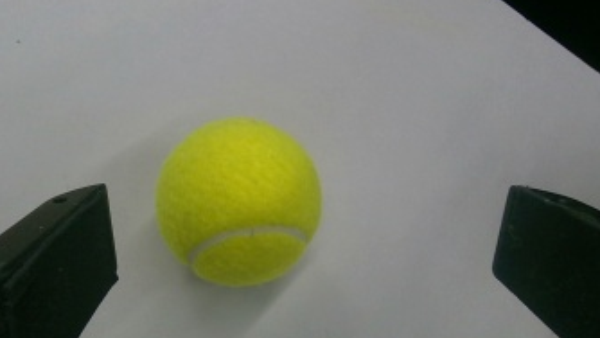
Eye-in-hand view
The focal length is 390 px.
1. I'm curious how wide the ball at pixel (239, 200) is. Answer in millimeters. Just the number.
60
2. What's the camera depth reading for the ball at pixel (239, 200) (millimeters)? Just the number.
127
